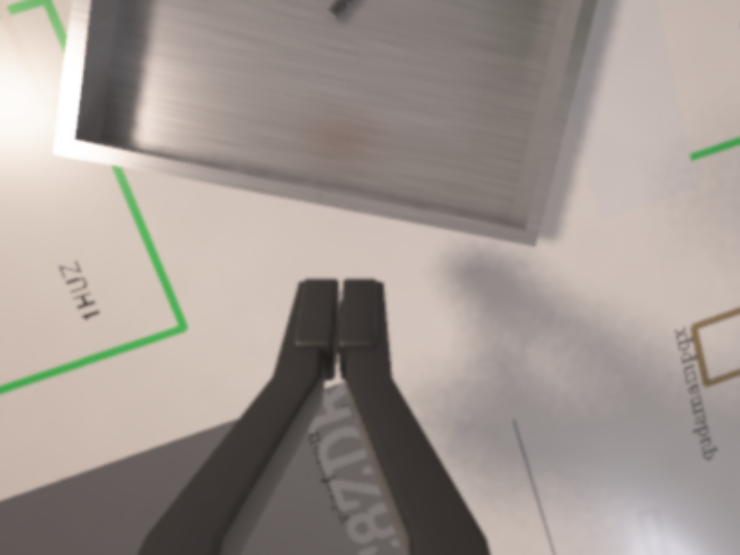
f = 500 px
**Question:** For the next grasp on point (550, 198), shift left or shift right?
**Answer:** right

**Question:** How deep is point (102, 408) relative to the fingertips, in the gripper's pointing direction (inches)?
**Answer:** 0.6 inches

